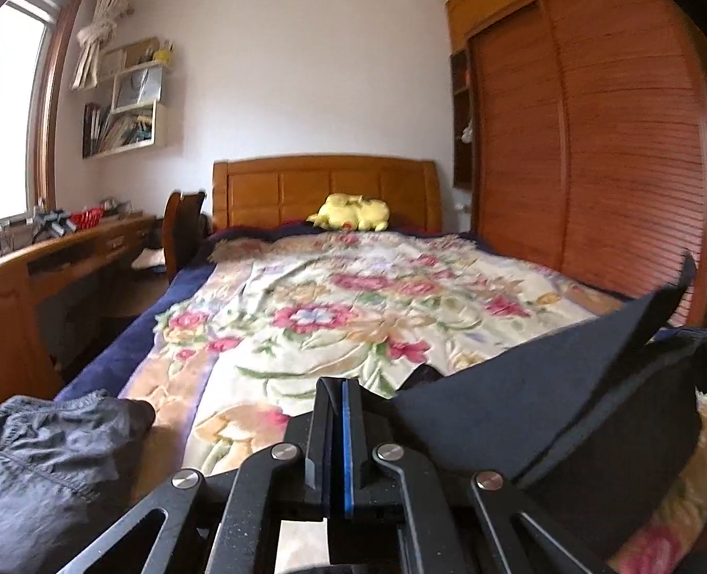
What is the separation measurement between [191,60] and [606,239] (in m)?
2.370

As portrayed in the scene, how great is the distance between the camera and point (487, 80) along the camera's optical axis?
1.420m

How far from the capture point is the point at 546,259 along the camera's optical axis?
121.8cm

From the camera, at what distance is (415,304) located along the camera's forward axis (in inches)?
31.90

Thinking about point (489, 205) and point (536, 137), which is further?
point (489, 205)

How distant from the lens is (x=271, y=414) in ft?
1.277

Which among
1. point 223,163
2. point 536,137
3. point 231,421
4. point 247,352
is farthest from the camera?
point 223,163

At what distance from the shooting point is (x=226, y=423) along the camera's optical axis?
364mm

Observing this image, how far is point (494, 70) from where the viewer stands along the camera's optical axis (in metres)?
1.338

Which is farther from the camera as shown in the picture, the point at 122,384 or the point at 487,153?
the point at 487,153

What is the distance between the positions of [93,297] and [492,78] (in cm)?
224.9

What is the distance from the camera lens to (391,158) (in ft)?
6.174

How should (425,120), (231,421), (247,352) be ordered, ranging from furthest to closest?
(425,120) > (247,352) > (231,421)

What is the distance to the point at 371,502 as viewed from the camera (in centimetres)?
6.1

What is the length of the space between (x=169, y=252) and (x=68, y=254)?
0.453 m

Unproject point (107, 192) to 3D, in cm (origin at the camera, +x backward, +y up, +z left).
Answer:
(-155.2, 65.4, 157.1)

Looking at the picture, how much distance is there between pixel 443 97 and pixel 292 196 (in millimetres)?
1269

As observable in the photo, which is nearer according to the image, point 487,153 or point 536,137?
point 536,137

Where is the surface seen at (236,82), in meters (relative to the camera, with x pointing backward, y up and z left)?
(-1.589, 1.282, 0.700)

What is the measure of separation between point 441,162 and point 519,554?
2.233 meters

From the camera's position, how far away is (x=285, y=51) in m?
1.597

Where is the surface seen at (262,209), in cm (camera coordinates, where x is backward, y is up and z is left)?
(-173.4, 44.5, 51.1)

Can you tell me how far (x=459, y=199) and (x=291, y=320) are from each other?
1777 mm
